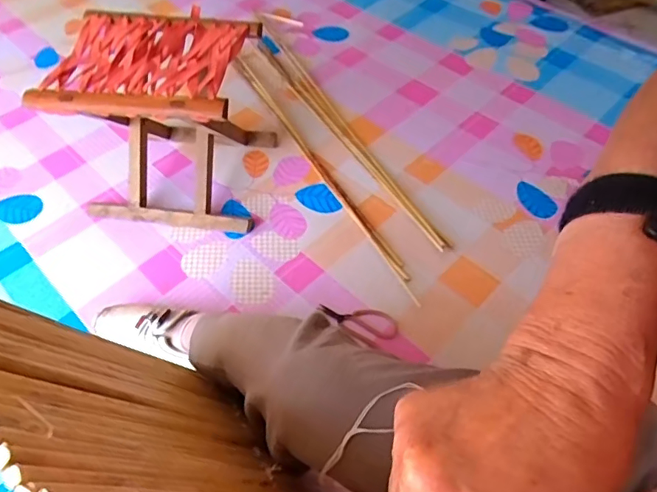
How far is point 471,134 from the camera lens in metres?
0.947

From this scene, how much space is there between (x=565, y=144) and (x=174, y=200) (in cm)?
71.6

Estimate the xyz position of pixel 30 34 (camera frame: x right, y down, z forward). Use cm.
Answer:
(-69.7, -49.4, 118.0)

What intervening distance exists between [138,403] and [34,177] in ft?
2.349

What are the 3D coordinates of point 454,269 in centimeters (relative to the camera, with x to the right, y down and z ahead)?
(19.9, 3.7, 79.4)

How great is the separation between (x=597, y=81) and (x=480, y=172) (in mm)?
322

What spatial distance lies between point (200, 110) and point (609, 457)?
0.615 m

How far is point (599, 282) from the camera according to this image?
204 millimetres

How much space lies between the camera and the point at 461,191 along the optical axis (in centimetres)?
88.3

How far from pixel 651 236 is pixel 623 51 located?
40.43 inches

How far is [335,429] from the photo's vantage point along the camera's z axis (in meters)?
0.327

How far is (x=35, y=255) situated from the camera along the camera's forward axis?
81.7 cm

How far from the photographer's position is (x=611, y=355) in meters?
0.187

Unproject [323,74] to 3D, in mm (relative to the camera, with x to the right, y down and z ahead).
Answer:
(-11, -366, 1077)

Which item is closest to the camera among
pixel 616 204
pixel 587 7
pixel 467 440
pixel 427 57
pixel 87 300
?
pixel 467 440

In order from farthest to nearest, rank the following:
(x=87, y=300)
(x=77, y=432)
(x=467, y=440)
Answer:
(x=87, y=300) > (x=77, y=432) > (x=467, y=440)

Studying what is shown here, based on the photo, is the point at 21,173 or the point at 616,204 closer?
the point at 616,204

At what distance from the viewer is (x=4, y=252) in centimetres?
82.1

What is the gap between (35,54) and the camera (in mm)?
1145

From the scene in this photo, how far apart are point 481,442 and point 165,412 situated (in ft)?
0.954

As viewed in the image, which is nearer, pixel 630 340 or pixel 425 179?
pixel 630 340

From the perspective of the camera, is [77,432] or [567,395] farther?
[77,432]

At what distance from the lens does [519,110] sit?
3.154 feet
